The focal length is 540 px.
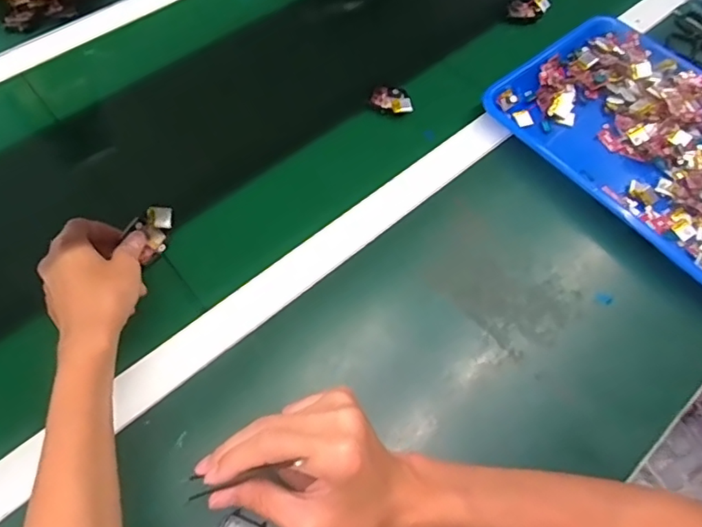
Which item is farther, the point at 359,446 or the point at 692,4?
the point at 692,4

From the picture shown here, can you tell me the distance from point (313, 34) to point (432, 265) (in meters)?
1.370

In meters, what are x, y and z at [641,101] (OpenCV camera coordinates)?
(0.331, -0.186, 0.612)

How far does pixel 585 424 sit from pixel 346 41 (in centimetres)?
151.4

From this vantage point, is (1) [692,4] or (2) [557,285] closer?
(2) [557,285]

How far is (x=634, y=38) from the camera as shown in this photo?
0.648 m

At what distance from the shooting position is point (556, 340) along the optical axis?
0.503 metres

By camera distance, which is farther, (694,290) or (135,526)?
(694,290)

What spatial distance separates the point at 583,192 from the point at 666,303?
13.1cm

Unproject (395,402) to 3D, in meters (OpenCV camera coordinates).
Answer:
(0.037, 0.116, 0.469)

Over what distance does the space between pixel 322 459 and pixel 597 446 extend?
254mm

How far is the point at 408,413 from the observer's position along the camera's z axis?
1.533 feet

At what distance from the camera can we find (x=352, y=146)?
24.53 inches

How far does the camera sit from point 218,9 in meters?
0.746

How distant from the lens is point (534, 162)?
576 millimetres

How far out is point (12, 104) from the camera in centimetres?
61.7

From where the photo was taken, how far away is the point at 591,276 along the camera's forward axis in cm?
53.1

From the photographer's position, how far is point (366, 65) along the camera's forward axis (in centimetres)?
175.1

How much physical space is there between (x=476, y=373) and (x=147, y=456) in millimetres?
282

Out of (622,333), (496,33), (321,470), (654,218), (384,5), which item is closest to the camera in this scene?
(321,470)

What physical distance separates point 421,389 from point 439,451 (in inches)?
2.00

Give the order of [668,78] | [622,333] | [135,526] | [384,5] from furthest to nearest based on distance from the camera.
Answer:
1. [384,5]
2. [668,78]
3. [622,333]
4. [135,526]

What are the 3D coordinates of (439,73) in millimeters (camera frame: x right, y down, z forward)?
(110, -236, 662)
